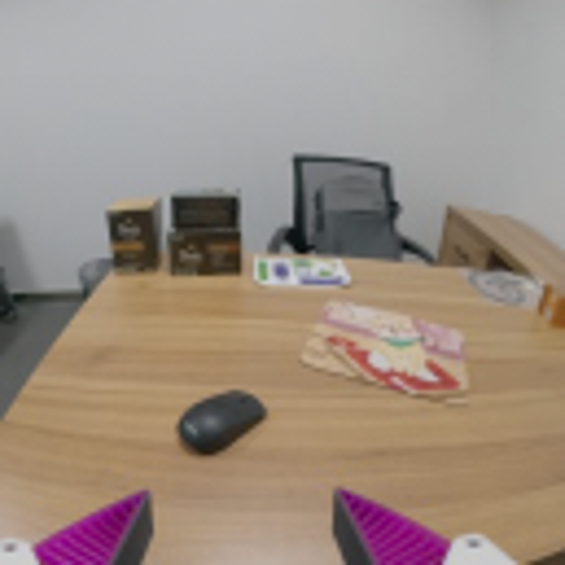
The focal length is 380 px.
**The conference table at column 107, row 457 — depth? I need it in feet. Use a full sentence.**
Relative to the camera, the conference table at column 107, row 457 sits at a depth of 1.2 feet.

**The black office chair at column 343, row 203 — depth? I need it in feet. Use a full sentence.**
Relative to the camera, the black office chair at column 343, row 203 sits at a depth of 4.7 feet.

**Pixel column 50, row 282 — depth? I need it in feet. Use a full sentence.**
Relative to the camera, pixel column 50, row 282 sits at a depth of 6.7 feet.

